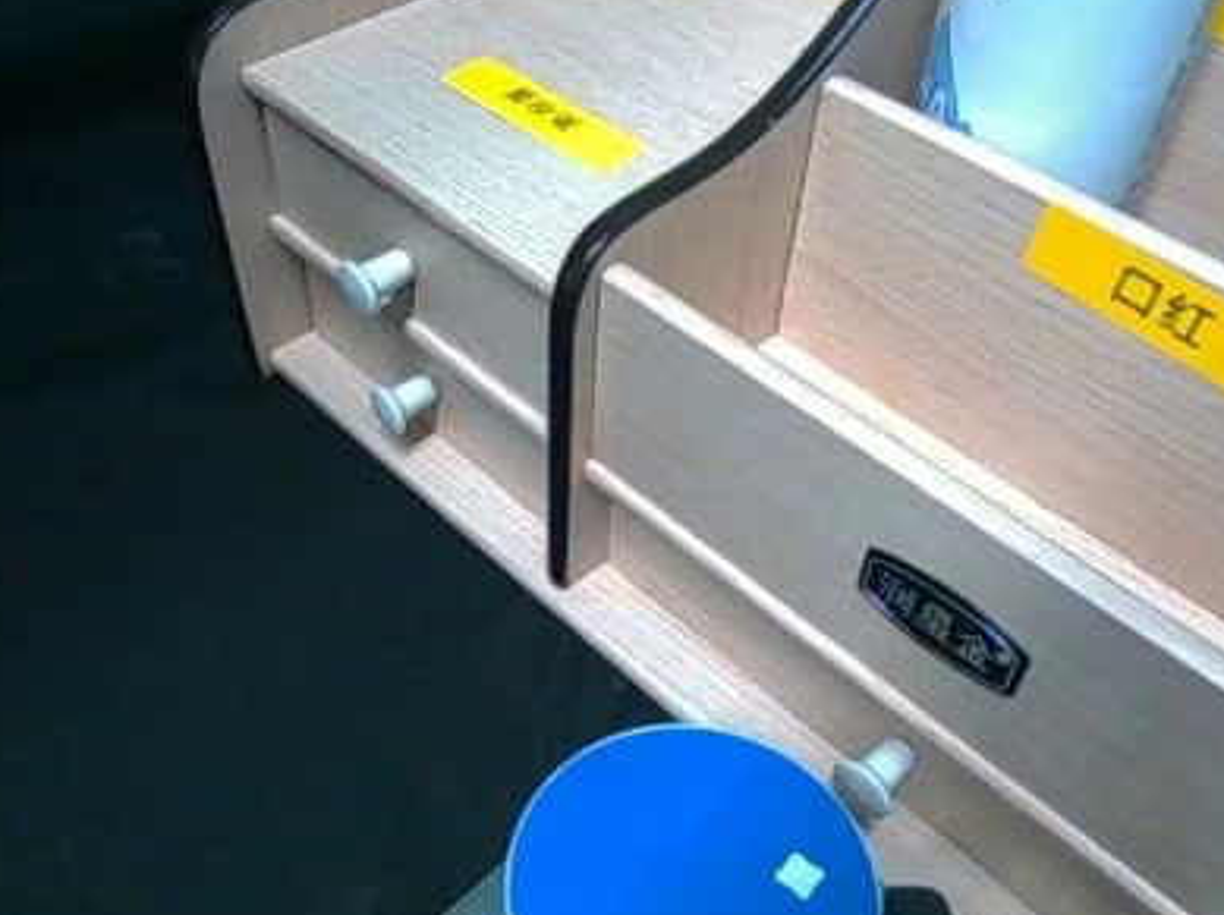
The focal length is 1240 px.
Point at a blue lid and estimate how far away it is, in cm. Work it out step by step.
Location: (690, 881)
Endpoints: (505, 902), (879, 902)
Size in the image = 879 − 505 = 374 px
Real size ≈ 5.2 cm
Depth = focal length × real size ÷ size in the image = 1240 × 5.2 ÷ 374 = 17.2 cm
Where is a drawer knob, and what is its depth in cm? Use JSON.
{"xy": [369, 284], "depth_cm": 25.3}
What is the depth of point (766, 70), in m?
0.27
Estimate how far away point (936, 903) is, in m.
0.17
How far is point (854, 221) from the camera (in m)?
0.24
